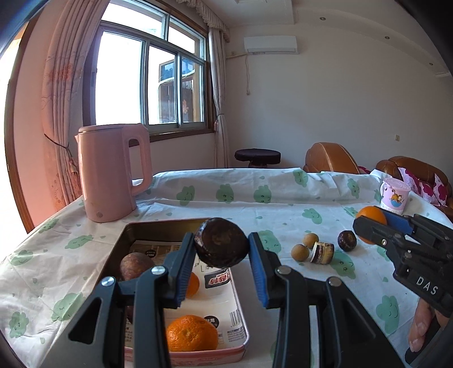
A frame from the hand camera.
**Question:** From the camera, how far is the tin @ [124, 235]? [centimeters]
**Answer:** 23.1 centimeters.

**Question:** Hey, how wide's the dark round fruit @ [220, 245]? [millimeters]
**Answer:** 35 millimeters.

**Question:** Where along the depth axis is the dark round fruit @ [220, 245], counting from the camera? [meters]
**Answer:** 0.103 meters.

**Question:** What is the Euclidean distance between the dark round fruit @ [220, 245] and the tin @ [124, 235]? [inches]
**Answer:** 7.8 inches.

